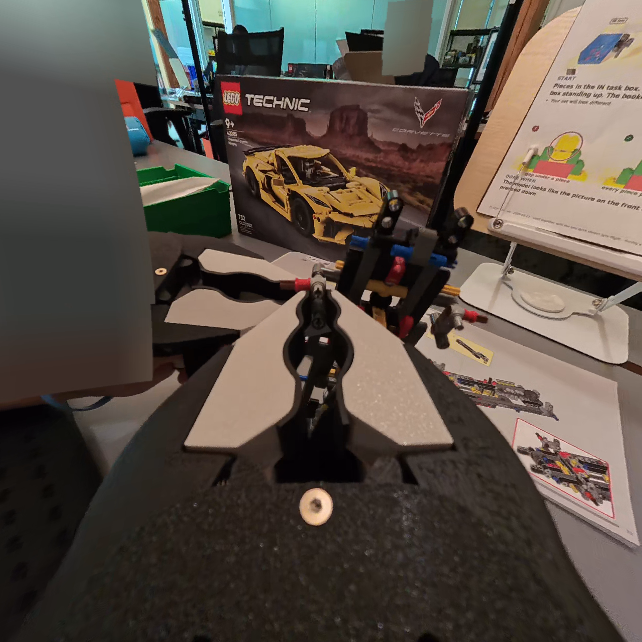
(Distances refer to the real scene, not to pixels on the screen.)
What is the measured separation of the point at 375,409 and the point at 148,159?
1299 mm

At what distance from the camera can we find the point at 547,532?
49 millimetres

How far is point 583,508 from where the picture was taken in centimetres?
23.1

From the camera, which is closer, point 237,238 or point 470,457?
point 470,457

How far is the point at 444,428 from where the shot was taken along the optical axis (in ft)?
0.22

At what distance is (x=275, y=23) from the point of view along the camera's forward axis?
154.71 inches

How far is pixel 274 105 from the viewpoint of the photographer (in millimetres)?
411

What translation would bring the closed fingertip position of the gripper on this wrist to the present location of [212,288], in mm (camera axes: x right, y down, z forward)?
(-64, -4, 8)

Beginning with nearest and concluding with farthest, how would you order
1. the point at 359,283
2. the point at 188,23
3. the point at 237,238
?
1. the point at 359,283
2. the point at 237,238
3. the point at 188,23

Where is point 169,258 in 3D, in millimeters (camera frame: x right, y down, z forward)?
(-95, -39, 168)

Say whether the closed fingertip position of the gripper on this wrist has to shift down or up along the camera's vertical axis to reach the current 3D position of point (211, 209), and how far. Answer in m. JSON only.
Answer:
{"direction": "up", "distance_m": 0.203}

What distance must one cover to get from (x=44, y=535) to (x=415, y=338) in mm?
294

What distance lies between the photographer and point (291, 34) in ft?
12.59

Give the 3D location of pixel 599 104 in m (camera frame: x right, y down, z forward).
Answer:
(0.300, -0.234, 0.291)

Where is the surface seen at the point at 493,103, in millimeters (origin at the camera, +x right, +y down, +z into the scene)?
(970, -1226, 1516)

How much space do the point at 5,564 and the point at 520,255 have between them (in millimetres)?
2388

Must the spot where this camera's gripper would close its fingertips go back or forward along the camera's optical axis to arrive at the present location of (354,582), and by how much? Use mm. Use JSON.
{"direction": "back", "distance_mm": 111}

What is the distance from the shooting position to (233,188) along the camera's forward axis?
0.54m

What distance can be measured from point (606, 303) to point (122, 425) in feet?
2.17

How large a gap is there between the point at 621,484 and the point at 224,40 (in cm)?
195.5

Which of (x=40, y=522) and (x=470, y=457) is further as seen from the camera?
(x=40, y=522)

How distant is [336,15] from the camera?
3.42 meters

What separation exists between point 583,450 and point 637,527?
0.202ft

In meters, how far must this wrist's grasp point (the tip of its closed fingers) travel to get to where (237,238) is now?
0.50

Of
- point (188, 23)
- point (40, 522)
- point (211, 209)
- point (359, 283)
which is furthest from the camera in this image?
point (188, 23)

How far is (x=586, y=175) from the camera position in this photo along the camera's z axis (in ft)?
1.00
